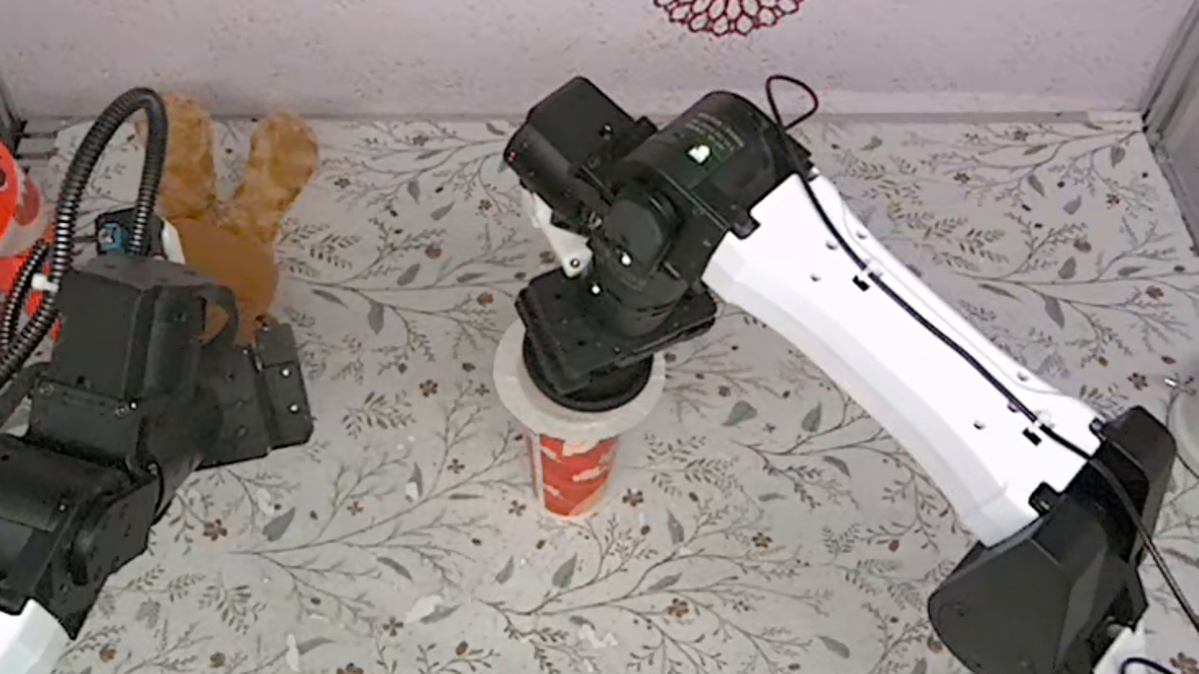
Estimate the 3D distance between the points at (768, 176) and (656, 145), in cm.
5.4
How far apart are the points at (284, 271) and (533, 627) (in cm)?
40.4
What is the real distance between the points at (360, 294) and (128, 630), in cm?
34.4
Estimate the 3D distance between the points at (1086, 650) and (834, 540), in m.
0.40
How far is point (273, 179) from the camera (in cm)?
105.7
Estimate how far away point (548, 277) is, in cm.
73.1
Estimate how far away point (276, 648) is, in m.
0.90
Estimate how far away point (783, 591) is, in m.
0.93
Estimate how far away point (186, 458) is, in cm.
65.2
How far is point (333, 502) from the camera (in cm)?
97.4
